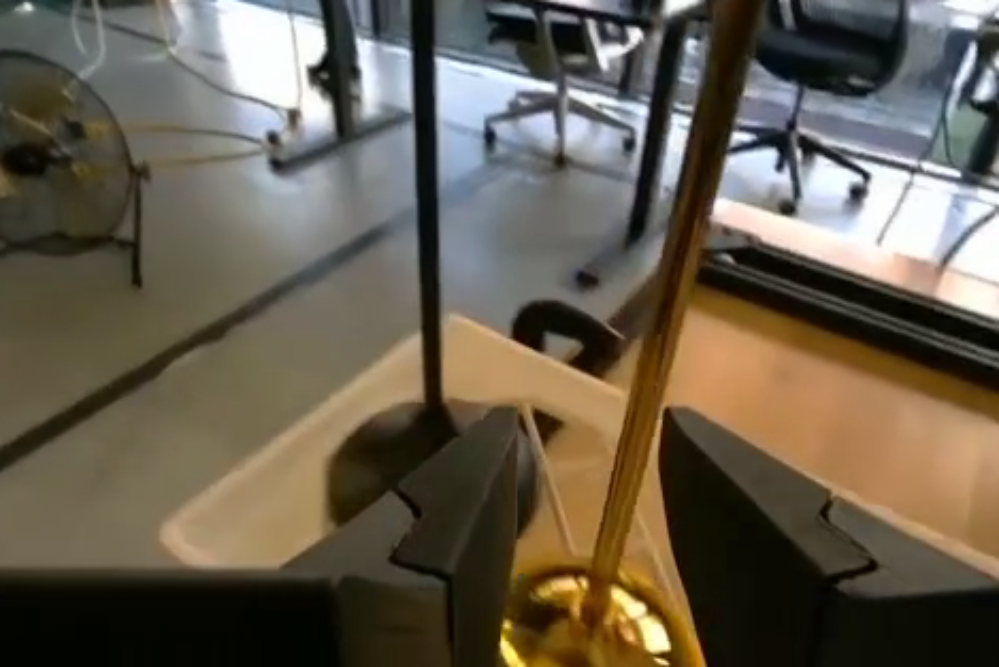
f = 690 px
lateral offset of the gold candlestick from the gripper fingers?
0.7cm to the right
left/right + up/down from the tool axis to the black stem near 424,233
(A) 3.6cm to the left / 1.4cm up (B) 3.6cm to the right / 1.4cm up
(A)
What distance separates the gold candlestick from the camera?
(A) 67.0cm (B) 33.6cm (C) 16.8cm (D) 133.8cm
(C)
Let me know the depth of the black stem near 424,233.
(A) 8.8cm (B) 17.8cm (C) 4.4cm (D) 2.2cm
(B)
